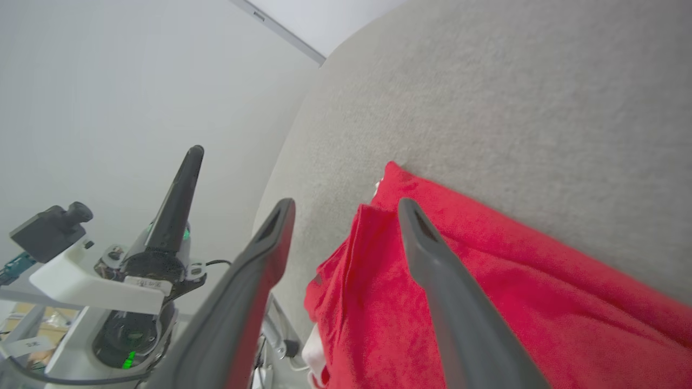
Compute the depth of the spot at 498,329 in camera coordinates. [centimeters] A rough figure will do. About 6 centimetres
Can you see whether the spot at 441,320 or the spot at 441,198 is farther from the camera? The spot at 441,198
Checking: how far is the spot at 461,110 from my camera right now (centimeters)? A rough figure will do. About 21 centimetres
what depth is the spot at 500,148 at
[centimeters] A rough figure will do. About 17 centimetres
